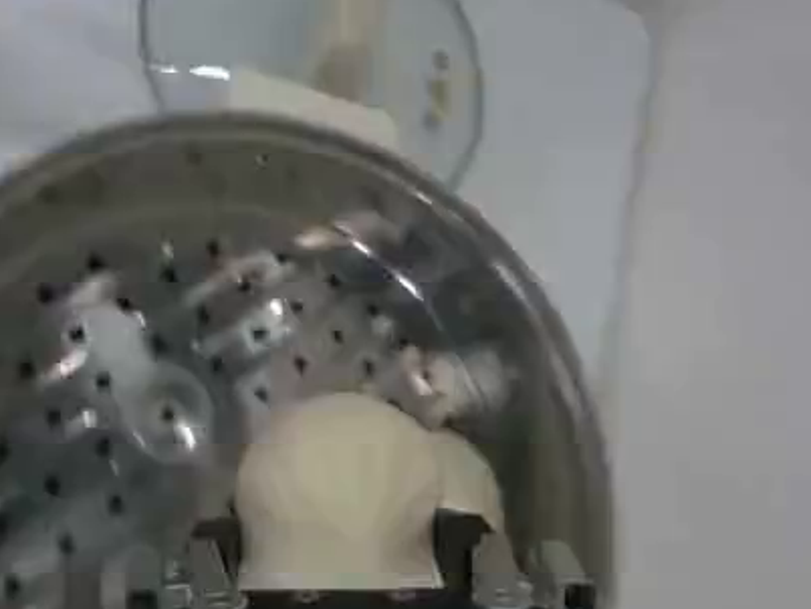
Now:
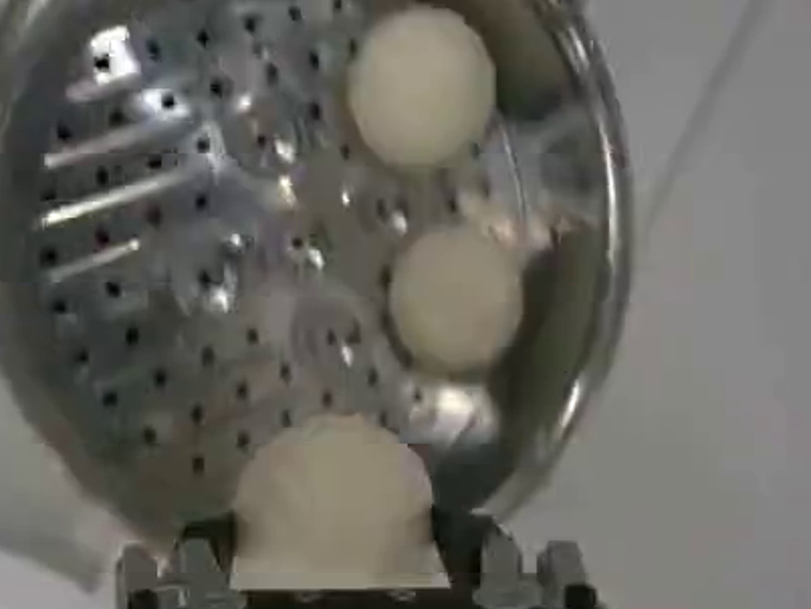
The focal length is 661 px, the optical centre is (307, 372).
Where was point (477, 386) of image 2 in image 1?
hidden
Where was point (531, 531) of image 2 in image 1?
out of view
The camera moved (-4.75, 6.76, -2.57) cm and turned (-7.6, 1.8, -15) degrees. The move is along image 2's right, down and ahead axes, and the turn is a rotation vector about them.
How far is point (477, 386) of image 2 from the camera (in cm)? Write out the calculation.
In image 1: hidden, so can't triangulate
Estimated depth: about 33.8 cm
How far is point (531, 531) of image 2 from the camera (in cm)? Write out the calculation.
In image 1: out of view, so can't triangulate
Estimated depth: about 51.0 cm
